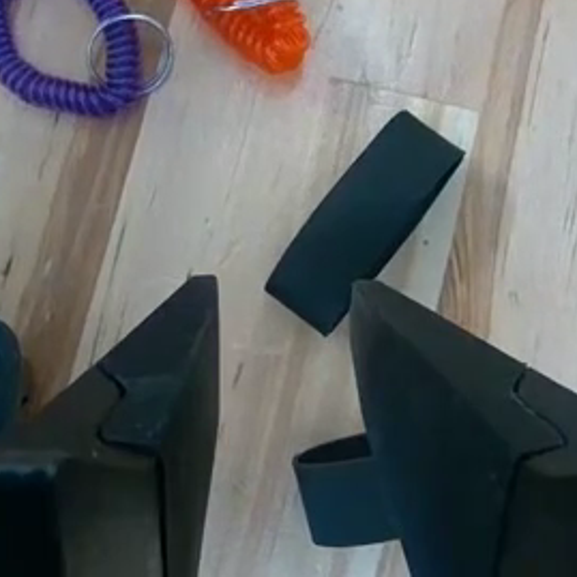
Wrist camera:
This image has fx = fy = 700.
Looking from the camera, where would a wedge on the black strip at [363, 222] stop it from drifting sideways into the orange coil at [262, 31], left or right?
left
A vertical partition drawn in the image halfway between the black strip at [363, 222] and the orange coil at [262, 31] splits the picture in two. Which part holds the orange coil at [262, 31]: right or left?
left
